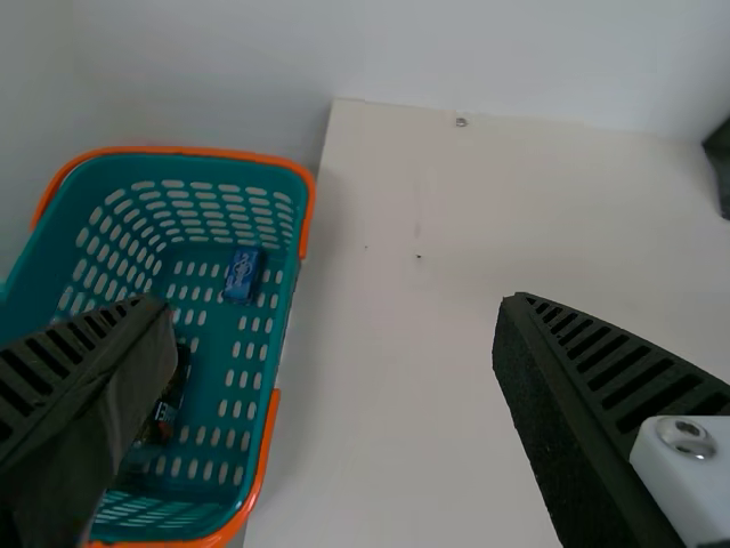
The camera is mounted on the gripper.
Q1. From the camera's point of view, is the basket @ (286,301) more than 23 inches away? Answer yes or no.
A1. No

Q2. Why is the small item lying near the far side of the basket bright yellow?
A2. The small item near the far side of the basket is blue, not yellow.

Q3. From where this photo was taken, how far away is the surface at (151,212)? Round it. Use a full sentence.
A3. From where the picture was taken, the surface at (151,212) is about 22 inches away.

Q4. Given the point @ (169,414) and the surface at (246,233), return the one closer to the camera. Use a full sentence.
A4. Between the point @ (169,414) and the surface at (246,233), the one more in the foreground is the point @ (169,414).

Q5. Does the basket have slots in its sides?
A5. Yes, the sides of the basket have many slots.

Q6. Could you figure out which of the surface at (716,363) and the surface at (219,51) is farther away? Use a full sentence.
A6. Given the surface at (716,363) and the surface at (219,51), the farther one from the lens is the surface at (219,51).

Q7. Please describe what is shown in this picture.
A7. The picture shows a white surface beside a teal basket with an orange rim that holds a small blue item and a dark item, with dark gripper fingers visible at the left and right edges.

